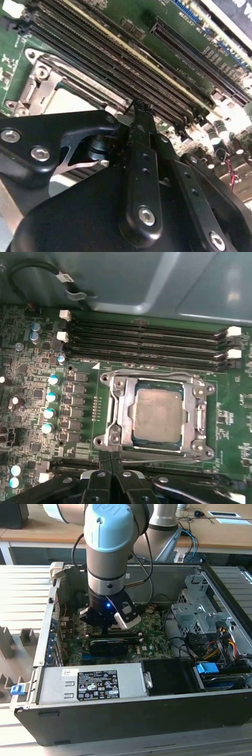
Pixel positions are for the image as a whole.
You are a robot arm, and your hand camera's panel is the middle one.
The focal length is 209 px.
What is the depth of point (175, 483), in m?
0.099
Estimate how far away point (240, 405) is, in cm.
18.3
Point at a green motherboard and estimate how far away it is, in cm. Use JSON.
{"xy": [86, 365], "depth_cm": 18.9}
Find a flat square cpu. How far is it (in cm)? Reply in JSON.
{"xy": [158, 417], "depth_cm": 17.4}
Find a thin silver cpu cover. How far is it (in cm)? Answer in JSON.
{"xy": [121, 409], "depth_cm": 17.6}
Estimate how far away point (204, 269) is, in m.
0.132
